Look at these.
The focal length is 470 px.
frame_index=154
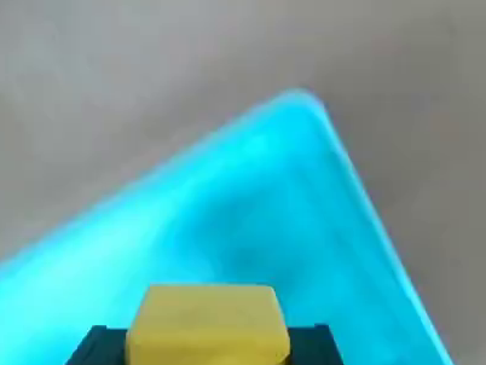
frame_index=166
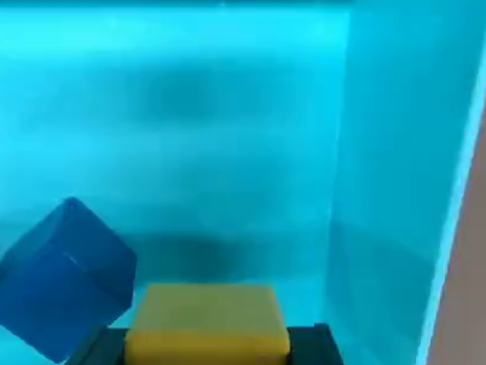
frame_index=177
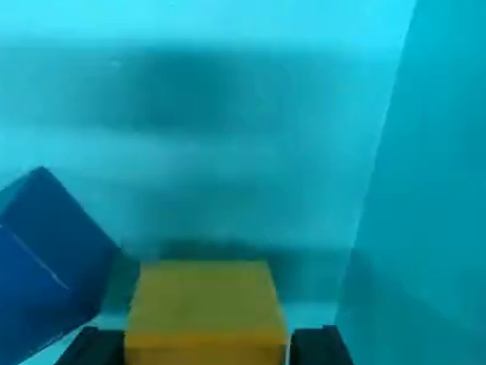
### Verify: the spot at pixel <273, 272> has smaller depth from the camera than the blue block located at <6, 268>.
No

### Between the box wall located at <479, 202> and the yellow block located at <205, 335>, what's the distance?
Roughly 9.0 cm.

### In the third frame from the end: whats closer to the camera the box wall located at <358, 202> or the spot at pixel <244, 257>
The box wall located at <358, 202> sits closer.

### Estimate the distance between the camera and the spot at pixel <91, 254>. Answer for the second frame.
It's about 21.7 cm away.

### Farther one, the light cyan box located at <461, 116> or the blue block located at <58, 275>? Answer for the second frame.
The blue block is the farther one.

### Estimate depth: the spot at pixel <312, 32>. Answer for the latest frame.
The spot at pixel <312, 32> sits about 18.2 cm away.

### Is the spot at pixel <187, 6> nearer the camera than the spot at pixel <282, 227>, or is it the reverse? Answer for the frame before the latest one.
Should be the spot at pixel <187, 6>.

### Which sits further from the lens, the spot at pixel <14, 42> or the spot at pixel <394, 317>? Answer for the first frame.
The spot at pixel <394, 317> sits farther back.

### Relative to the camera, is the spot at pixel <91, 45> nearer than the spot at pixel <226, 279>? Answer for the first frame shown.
Yes

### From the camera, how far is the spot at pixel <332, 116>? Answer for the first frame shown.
Somewhere near 30.6 cm.

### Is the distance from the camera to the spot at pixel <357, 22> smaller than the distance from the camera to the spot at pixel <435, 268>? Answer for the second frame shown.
No

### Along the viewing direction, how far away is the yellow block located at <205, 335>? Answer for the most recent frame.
I'd say 13.5 cm.

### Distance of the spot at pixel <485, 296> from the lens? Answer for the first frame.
It's roughly 35.2 cm from the lens.

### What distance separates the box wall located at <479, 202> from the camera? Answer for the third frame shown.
Depth: 13.9 cm.

